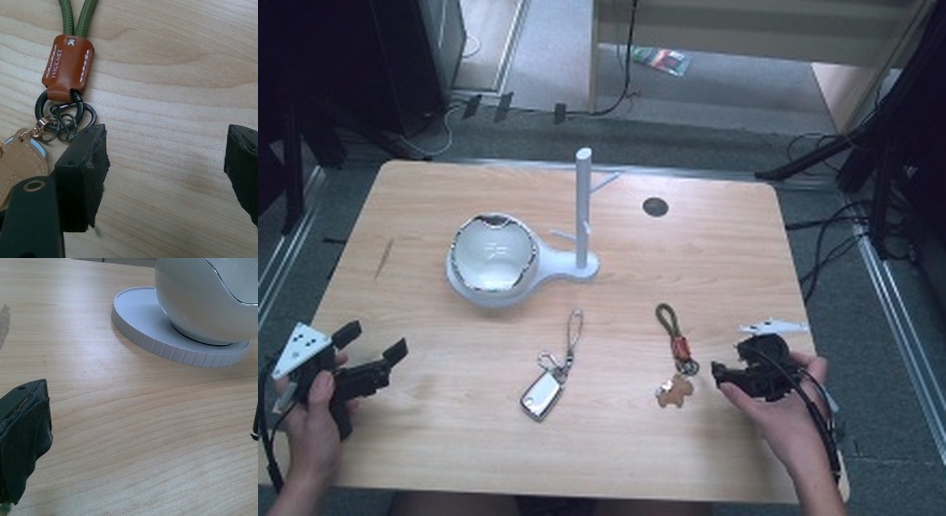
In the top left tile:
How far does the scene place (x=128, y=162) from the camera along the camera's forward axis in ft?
0.43

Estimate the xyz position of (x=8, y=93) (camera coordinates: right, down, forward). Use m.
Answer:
(-0.073, -0.022, 0.147)

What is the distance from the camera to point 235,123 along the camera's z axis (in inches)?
5.16

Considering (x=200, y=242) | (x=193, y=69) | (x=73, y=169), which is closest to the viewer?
(x=73, y=169)

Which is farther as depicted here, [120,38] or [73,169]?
[120,38]

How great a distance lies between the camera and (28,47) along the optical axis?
0.505ft

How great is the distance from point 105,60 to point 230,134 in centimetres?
9.1

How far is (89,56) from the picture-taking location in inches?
5.51

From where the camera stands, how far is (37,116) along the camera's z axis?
136 mm

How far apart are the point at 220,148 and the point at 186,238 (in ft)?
0.17

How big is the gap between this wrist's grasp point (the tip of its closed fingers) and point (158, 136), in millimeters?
22

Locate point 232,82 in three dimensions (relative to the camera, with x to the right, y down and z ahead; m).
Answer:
(0.063, -0.029, 0.137)

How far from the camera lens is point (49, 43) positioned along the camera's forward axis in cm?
15.4

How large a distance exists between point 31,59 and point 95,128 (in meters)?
0.09

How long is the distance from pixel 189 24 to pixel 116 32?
48mm

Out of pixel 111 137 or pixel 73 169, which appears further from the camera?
pixel 111 137

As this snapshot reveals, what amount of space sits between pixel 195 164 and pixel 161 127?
0.03 m

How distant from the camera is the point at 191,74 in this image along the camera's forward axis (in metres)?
0.14

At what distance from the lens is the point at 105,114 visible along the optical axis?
5.46 inches

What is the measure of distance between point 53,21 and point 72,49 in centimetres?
3.8

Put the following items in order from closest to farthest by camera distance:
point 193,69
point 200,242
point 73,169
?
point 73,169
point 200,242
point 193,69

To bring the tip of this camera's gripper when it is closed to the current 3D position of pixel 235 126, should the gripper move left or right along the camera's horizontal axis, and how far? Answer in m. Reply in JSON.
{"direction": "right", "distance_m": 0.024}

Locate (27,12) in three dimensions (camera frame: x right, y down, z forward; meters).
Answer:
(-0.067, -0.078, 0.161)

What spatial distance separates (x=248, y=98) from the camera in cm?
13.4

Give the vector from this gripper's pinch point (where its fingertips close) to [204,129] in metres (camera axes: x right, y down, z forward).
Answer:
(0.026, -0.006, 0.020)

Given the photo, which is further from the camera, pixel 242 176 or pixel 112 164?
pixel 112 164

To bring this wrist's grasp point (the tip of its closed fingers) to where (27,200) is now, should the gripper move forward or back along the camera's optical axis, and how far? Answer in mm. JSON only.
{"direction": "back", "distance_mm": 49}
